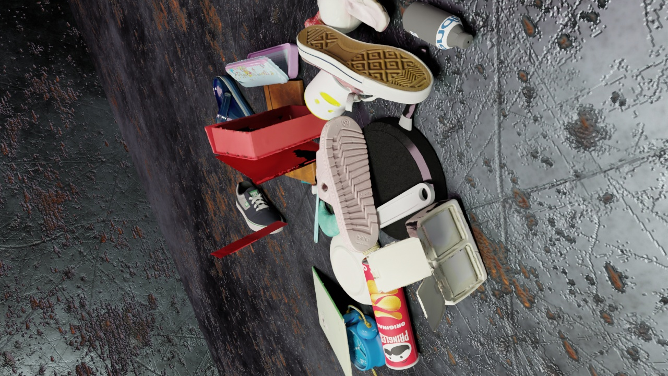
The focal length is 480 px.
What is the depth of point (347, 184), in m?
0.809
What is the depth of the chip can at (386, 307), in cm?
94.4
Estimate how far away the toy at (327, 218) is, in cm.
105.6
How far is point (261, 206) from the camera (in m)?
1.296
